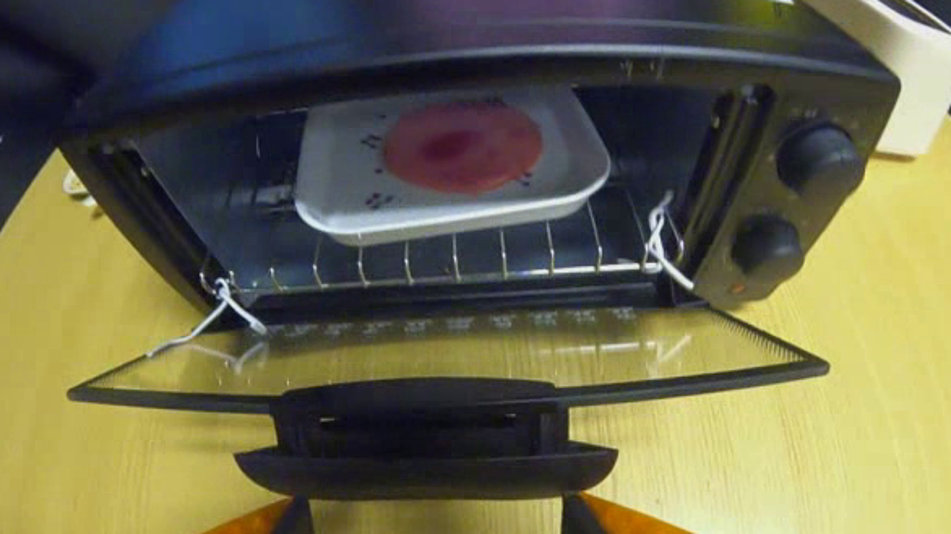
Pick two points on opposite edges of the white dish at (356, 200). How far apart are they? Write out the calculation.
Actual size ≈ 16.1 cm
Opposite edges: (297, 180), (602, 144)
Apparent size = √((602 − 297)² + (180 − 144)²) = 307 px
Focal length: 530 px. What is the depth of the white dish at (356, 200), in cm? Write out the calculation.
Depth = focal length × actual size ÷ apparent size = 530 × 16.1 ÷ 307 = 27.8 cm
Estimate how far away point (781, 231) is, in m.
0.20
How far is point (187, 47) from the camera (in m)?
0.18
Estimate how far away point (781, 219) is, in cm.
19.7
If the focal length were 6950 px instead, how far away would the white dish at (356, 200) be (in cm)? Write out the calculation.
Depth = focal length × actual size ÷ apparent size = 6950 × 16.1 ÷ 307 = 364.5 cm
